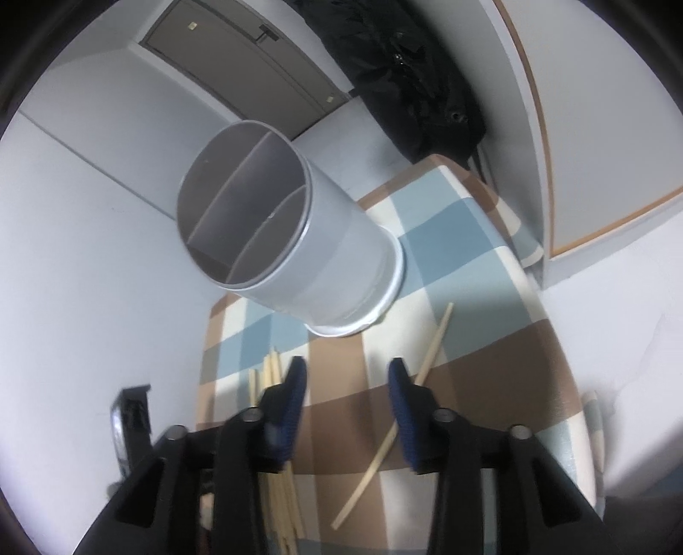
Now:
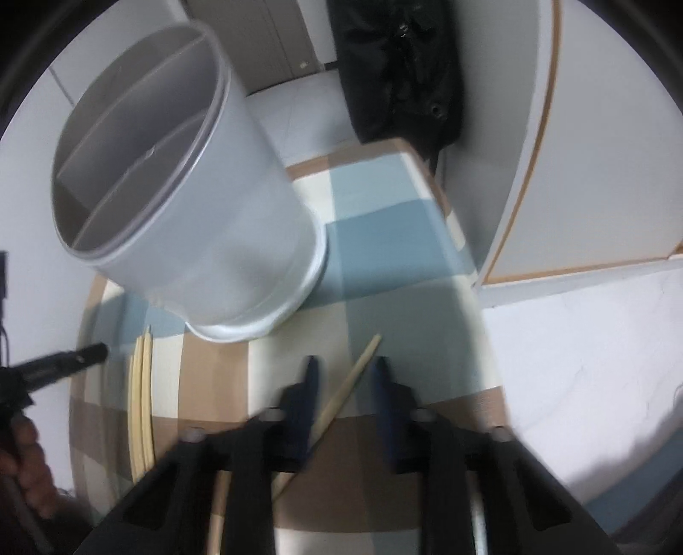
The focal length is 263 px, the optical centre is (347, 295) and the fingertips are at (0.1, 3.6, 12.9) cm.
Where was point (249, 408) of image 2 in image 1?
[369, 381]
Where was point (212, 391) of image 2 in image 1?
[338, 376]
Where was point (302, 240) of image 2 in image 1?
[385, 253]
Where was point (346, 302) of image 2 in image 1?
[426, 287]
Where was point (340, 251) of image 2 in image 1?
[413, 254]
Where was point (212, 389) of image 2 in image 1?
[338, 375]
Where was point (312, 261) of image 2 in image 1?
[396, 265]
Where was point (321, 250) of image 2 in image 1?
[400, 256]
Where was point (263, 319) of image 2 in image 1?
[369, 312]
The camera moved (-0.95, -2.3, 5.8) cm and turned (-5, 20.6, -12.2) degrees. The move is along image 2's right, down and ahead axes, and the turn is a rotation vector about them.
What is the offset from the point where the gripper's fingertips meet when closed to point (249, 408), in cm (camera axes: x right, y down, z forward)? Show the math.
In image 1: (369, 381)
Lens distortion: too large to triangulate
Estimated depth ≈ 13.7 cm
Right of the camera ≈ -5.8 cm
Down from the camera ≈ 6.7 cm
Offset = (right, down, depth) − fingertips = (-5.8, 6.7, 13.7) − (0.1, 3.6, 12.9) = (-5.9, 3.1, 0.8) cm
Between the fingers? no
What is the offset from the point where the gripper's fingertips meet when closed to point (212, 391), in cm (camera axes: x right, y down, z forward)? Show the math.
In image 1: (338, 376)
Lens distortion: too large to triangulate
Estimated depth ≈ 14.6 cm
Right of the camera ≈ -8.8 cm
Down from the camera ≈ 6.3 cm
Offset = (right, down, depth) − fingertips = (-8.8, 6.3, 14.6) − (0.1, 3.6, 12.9) = (-8.9, 2.7, 1.7) cm
Between the fingers? no
